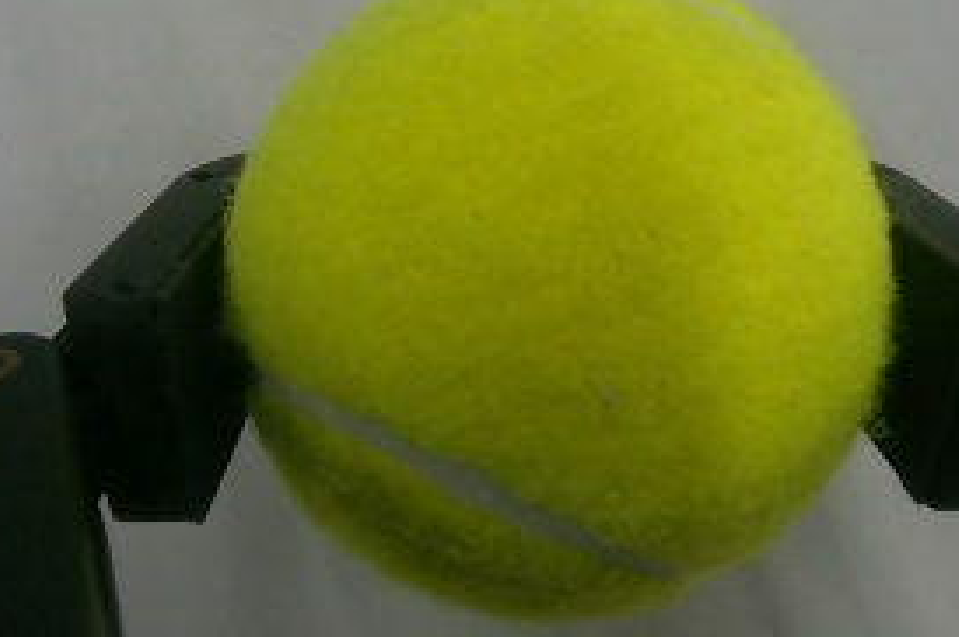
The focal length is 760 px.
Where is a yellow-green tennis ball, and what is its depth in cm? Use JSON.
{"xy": [558, 260], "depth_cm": 6.5}
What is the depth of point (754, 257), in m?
0.066
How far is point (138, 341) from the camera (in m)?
0.071
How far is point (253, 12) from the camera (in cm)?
13.3
